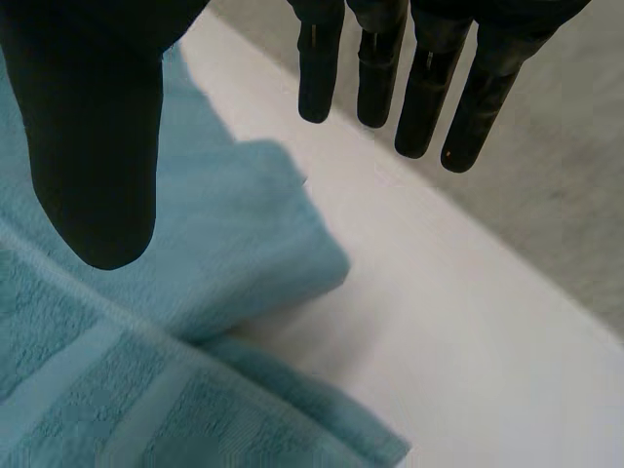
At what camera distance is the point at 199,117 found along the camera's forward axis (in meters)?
0.458

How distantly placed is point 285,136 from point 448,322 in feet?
1.022

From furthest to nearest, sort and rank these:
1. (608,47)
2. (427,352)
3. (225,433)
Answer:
1. (608,47)
2. (427,352)
3. (225,433)

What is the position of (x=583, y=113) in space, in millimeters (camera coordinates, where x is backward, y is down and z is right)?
(-494, -152, 357)

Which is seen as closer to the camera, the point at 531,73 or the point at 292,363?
the point at 292,363

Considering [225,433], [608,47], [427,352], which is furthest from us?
[608,47]

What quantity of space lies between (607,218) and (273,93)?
1.682ft

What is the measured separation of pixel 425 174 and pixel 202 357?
500mm

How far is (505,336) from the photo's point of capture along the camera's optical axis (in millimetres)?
408

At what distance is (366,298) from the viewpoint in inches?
13.77

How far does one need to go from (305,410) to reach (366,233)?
23.3 centimetres

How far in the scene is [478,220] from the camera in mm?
607

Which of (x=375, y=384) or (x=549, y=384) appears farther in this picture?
(x=549, y=384)

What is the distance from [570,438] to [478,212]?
34.1 centimetres

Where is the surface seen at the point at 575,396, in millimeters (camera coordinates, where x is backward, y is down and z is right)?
(-391, 170, 275)

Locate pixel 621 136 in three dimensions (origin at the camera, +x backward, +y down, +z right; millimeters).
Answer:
(-480, -119, 395)

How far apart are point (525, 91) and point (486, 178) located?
131mm

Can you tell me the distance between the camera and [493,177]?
0.577 meters

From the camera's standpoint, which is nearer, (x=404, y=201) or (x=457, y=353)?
(x=457, y=353)

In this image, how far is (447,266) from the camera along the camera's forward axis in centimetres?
46.3

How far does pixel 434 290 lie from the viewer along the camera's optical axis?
410mm

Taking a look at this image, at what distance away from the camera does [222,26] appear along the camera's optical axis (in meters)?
0.735

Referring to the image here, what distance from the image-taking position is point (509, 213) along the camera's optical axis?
1.903 ft
